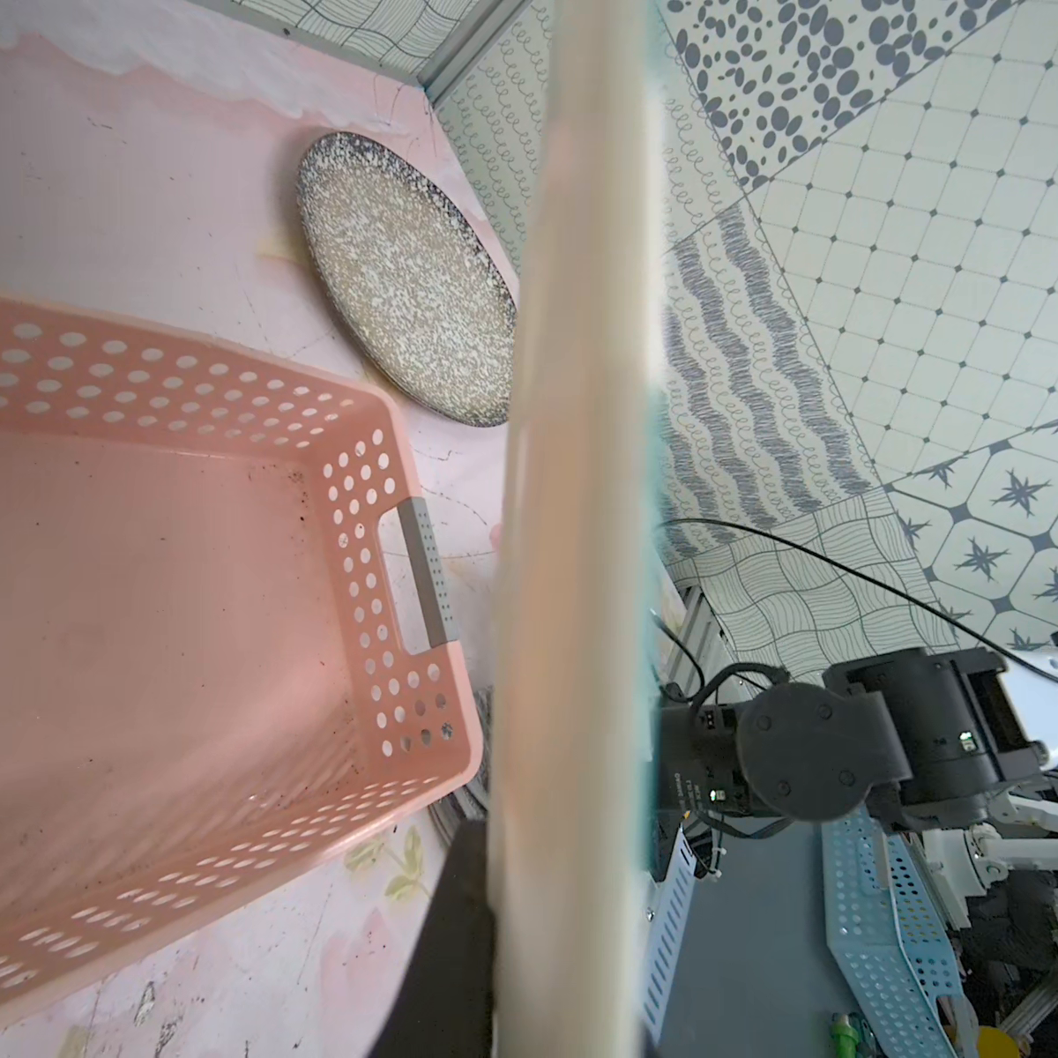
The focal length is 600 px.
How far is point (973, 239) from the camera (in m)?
0.597
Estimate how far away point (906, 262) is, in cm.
62.8
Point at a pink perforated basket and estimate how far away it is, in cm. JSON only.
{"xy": [53, 692], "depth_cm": 24.9}
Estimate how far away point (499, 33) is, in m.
0.738
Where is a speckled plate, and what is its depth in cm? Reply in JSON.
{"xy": [411, 277], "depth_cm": 55.3}
